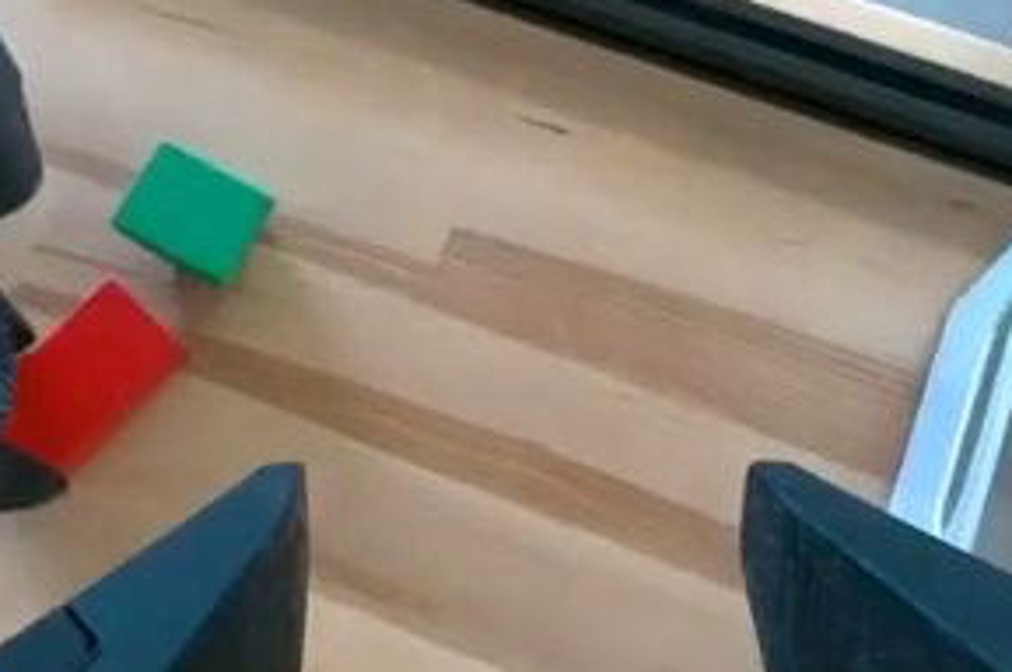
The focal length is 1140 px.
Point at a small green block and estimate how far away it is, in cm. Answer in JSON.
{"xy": [194, 211], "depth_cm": 32.7}
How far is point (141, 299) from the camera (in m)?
0.344
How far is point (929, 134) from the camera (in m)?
0.341
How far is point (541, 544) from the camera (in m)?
0.323
